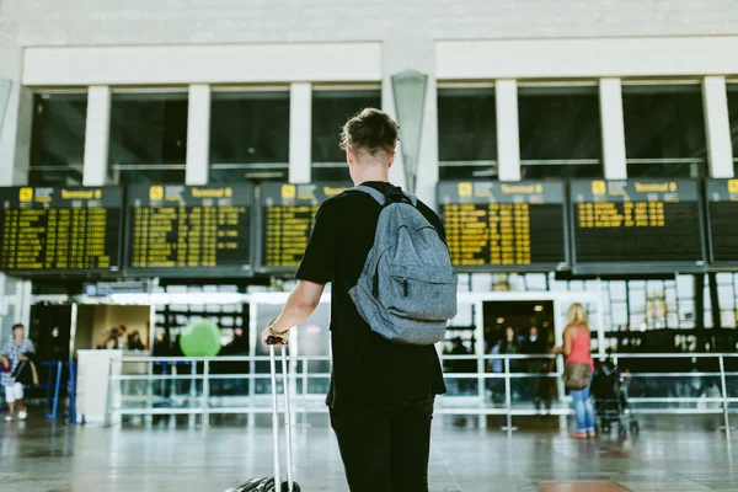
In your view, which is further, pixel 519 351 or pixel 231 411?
pixel 519 351

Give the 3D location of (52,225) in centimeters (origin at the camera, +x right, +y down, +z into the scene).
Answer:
(-464, -30, 964)

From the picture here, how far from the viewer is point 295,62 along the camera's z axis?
11031mm

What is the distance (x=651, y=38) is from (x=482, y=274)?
4808 mm

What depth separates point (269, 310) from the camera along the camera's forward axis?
1147cm

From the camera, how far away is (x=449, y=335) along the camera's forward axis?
1138 cm

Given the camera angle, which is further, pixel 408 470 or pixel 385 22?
pixel 385 22

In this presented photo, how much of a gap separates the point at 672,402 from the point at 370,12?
25.1 feet

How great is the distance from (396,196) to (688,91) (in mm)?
10949

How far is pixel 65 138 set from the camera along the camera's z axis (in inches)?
444

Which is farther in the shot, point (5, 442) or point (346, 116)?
point (346, 116)

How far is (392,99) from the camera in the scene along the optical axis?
10586 millimetres

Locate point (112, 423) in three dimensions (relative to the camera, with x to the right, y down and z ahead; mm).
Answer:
(-3653, 2531, 9367)

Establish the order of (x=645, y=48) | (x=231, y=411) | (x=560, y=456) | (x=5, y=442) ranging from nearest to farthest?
(x=560, y=456) → (x=5, y=442) → (x=231, y=411) → (x=645, y=48)

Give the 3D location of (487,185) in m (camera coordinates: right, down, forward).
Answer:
(1.73, -0.89, 9.56)

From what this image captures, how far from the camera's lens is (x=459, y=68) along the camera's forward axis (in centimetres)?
1093

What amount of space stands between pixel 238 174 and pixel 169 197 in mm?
1647

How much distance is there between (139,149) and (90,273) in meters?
2.61

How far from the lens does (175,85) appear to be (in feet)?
37.0

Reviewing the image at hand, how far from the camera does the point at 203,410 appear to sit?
8.98 metres

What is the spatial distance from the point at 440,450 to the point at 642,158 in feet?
22.4

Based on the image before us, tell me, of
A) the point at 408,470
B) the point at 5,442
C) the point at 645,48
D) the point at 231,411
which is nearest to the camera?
the point at 408,470

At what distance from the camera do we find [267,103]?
1134cm
